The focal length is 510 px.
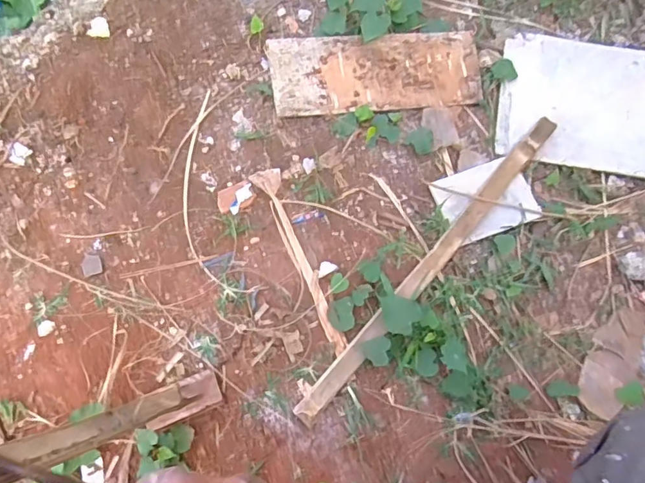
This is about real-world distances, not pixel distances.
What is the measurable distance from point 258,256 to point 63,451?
0.462 metres

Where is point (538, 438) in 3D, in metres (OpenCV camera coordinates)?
(0.323, 0.295, 0.779)

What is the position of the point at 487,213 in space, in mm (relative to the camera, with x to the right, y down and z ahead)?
(267, -46, 844)

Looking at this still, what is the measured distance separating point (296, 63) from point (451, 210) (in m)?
0.356

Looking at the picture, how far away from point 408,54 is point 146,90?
0.450 m

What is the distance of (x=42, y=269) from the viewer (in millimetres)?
763

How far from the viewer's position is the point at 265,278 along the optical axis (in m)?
0.805

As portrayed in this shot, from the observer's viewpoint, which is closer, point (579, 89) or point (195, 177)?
point (195, 177)

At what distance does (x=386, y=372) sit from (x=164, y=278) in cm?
37.5

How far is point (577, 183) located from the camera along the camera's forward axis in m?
0.903

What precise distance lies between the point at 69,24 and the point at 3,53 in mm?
121

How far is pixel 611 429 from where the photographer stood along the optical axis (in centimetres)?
51.0

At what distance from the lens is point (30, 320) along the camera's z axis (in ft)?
2.439

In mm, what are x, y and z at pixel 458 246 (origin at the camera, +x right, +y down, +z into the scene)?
(220, 9, 838)

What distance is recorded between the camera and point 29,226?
787 mm

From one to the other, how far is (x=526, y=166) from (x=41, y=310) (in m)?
0.813

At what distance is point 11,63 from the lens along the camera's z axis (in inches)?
32.58

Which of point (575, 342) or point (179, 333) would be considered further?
point (575, 342)

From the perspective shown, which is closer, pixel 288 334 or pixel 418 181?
pixel 288 334

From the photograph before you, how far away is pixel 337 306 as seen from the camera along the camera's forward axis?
2.619ft

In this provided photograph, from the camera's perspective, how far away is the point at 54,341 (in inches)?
28.93
